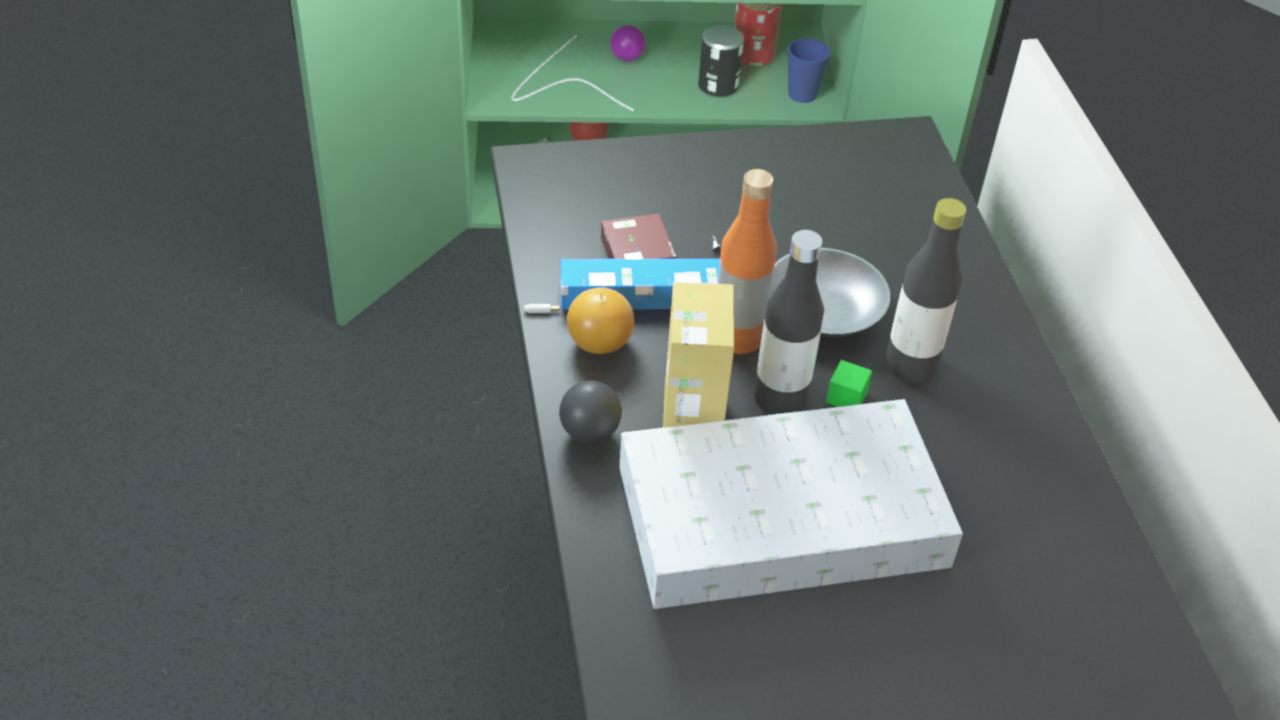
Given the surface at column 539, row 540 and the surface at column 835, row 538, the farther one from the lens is the surface at column 539, row 540.
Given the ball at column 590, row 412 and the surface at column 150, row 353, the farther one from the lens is the surface at column 150, row 353.
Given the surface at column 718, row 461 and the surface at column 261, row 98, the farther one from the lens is the surface at column 261, row 98.
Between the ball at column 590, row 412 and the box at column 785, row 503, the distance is 0.23 m.
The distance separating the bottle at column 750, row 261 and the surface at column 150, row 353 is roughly 1.33 m.
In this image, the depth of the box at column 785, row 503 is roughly 1.45 m.
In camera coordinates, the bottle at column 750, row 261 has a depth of 1.57 m.
